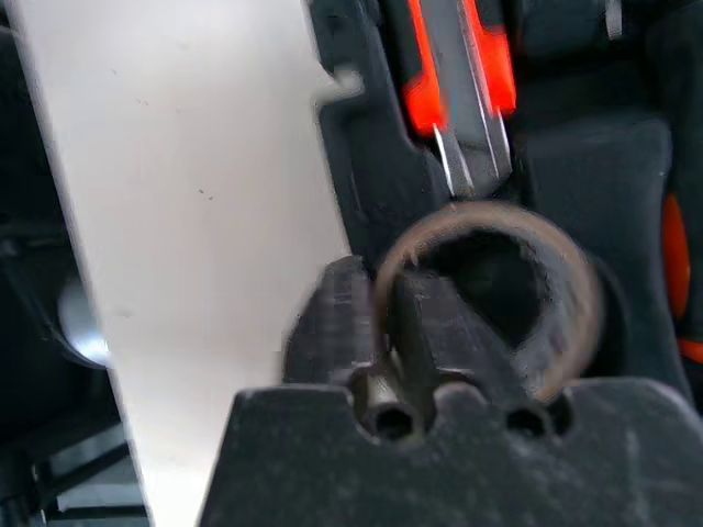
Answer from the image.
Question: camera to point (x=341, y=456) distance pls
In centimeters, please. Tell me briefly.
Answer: In camera coordinates, point (x=341, y=456) has a depth of 5.4 cm.

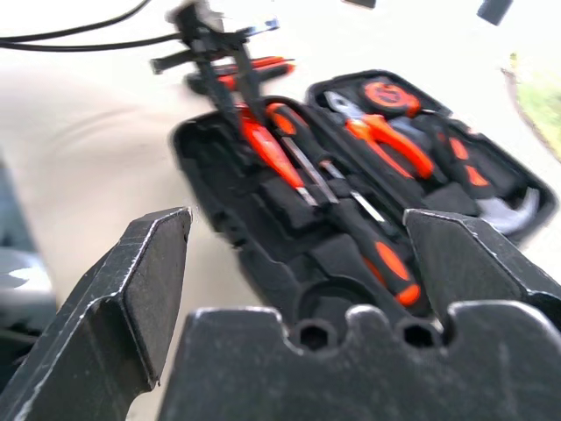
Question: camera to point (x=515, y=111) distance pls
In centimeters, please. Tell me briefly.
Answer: In camera coordinates, point (x=515, y=111) has a depth of 43.4 cm.

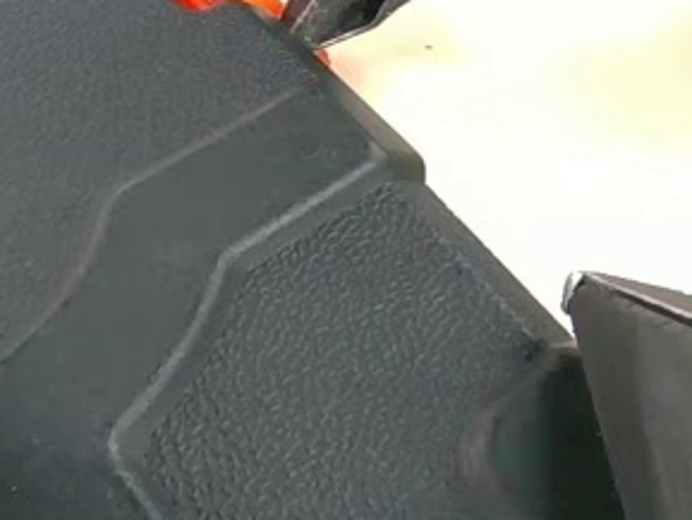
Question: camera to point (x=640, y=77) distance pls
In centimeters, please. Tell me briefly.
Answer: In camera coordinates, point (x=640, y=77) has a depth of 20.5 cm.

